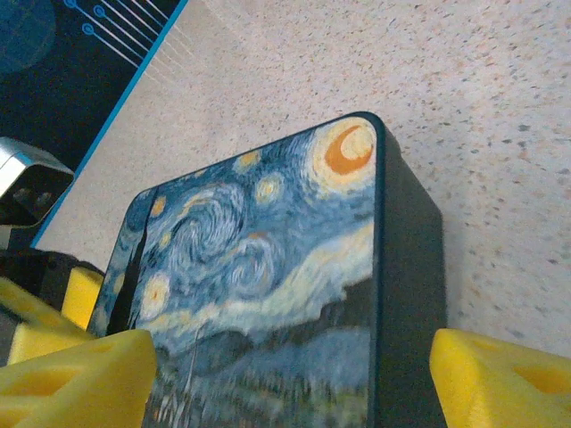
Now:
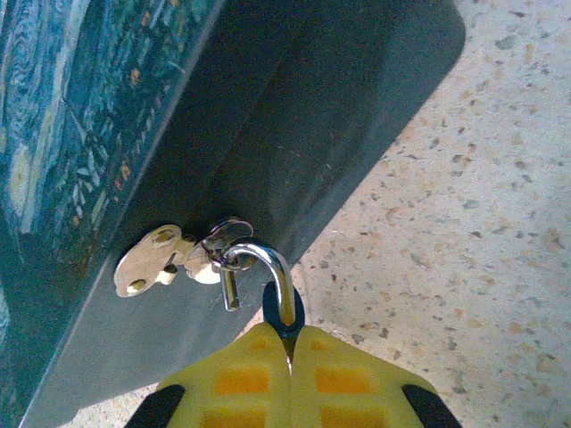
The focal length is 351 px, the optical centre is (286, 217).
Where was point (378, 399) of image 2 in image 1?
on the gripper
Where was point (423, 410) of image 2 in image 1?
on the gripper
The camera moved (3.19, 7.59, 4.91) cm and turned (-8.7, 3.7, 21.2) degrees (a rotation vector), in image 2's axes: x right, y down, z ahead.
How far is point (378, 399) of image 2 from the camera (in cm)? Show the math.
In image 1: it moves with the camera, so can't triangulate
Depth: about 5.9 cm
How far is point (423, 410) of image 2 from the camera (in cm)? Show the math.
In image 1: it moves with the camera, so can't triangulate
Depth: about 5.6 cm
